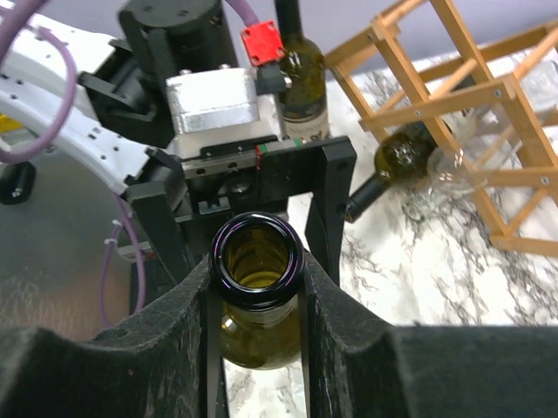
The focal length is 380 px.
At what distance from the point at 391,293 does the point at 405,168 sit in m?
0.164

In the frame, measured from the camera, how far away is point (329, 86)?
722 millimetres

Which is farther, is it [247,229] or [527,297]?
[527,297]

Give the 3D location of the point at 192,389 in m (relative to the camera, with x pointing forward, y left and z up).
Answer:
(0.078, 0.018, -0.038)

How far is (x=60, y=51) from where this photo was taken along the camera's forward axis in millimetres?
321

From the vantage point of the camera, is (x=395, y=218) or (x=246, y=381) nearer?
(x=246, y=381)

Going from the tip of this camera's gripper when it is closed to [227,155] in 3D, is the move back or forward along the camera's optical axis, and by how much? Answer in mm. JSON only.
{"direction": "forward", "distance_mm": 85}

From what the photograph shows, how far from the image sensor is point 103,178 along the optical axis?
477mm

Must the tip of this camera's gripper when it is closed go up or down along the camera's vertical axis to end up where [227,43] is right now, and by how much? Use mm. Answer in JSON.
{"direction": "up", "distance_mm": 131}

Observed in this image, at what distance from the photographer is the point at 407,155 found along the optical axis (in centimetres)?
48.4

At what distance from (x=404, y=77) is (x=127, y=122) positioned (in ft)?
1.016

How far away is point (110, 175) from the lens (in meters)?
0.460

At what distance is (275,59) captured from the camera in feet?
0.629

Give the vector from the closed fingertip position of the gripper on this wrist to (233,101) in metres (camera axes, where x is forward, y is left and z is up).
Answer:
(0.033, 0.016, 0.071)

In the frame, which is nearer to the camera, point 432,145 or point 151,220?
point 151,220

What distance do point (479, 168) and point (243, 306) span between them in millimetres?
371

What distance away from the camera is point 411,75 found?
436mm

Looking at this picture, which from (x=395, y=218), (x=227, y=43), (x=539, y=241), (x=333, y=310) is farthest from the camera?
(x=395, y=218)

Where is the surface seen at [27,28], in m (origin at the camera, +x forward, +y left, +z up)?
(0.327, 0.220, 0.158)

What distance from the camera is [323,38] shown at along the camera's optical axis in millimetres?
702

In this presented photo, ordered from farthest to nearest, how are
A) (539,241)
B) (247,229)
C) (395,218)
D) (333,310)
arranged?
(395,218), (539,241), (247,229), (333,310)

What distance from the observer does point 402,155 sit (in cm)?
48.6

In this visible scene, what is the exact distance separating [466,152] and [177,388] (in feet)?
1.340

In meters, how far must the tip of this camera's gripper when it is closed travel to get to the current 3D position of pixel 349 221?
0.347

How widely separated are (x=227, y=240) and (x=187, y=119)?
82 mm

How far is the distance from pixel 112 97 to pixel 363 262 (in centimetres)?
37.4

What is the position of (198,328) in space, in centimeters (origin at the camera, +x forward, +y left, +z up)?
(8.4, 1.8, -2.7)
